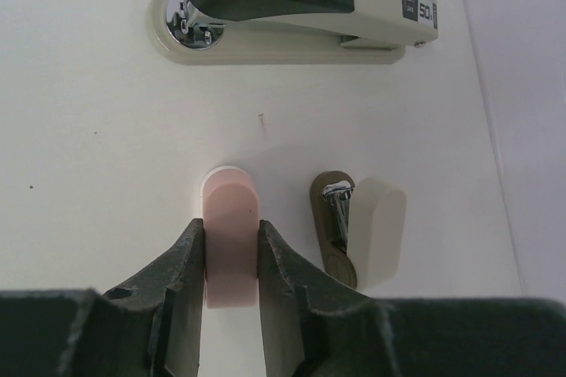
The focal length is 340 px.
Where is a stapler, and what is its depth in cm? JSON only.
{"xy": [207, 31], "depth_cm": 15.8}
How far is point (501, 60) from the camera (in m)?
0.224
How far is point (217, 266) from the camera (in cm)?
13.1
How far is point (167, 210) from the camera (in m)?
0.164
